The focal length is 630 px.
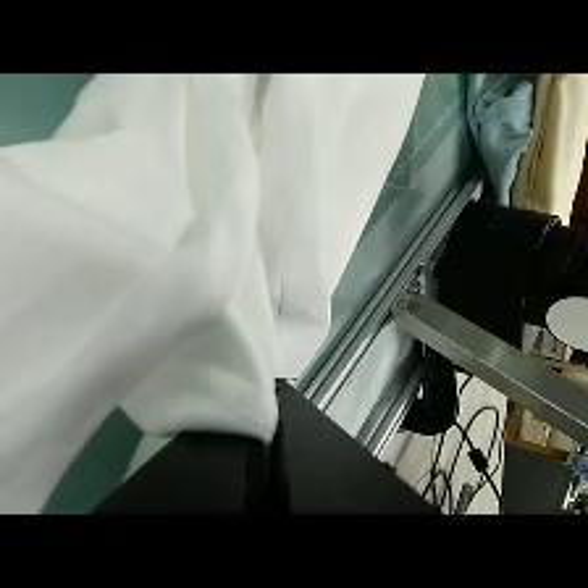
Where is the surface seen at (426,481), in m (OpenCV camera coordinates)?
(0.180, 0.210, 0.746)

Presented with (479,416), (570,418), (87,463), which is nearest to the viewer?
(87,463)

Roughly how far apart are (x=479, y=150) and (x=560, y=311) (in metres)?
0.18

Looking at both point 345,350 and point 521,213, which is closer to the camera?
point 345,350

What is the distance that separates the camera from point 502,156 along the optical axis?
52.5 cm

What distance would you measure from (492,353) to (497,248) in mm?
103

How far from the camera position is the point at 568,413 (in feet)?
1.26

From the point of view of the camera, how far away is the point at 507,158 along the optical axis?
1.723 ft

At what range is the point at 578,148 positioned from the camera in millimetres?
568

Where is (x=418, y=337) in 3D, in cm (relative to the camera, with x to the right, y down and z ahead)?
(10.5, 2.4, 45.9)

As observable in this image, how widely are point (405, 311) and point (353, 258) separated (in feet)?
0.24

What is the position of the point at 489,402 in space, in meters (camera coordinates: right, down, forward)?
(0.324, 0.149, 0.949)

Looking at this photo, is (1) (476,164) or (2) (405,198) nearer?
(2) (405,198)

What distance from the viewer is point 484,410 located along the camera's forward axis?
3.047 ft

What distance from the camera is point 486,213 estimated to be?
1.686 feet

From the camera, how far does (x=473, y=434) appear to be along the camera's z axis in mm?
907

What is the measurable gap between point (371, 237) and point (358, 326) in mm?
64

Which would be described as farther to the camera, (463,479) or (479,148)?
(463,479)

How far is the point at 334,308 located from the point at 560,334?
0.18 m

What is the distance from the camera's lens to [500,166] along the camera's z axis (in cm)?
53.2

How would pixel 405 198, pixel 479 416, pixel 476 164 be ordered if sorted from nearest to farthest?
pixel 405 198 < pixel 476 164 < pixel 479 416

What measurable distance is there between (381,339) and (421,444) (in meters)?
0.24

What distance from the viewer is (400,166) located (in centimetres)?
44.2
